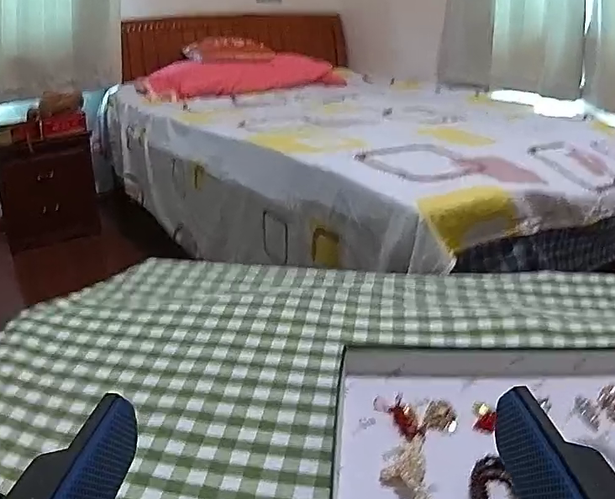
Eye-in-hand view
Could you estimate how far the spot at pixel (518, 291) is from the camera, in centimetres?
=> I'd estimate 68.3 centimetres.
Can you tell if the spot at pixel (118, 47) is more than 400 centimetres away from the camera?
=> No
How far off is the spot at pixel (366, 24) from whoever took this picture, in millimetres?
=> 2835 millimetres or so.
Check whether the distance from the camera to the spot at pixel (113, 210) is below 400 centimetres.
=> Yes
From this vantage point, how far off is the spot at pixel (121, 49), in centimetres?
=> I'd estimate 226.8 centimetres.
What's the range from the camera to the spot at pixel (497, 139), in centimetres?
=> Its depth is about 128.3 centimetres.
